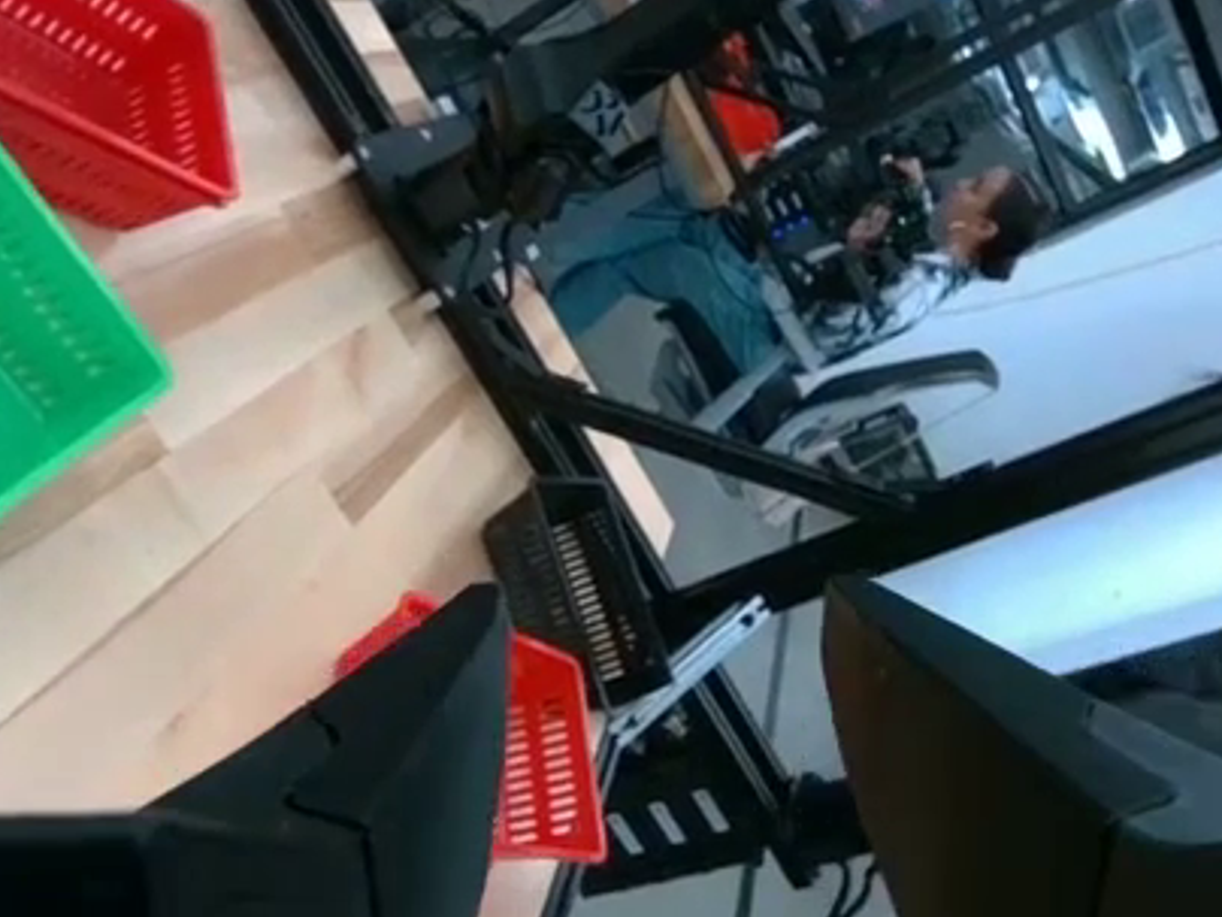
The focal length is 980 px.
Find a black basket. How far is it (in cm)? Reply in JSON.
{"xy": [603, 591], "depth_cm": 71.7}
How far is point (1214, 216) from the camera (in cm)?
422.9
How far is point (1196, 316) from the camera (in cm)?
417.5
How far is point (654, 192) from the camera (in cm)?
213.0
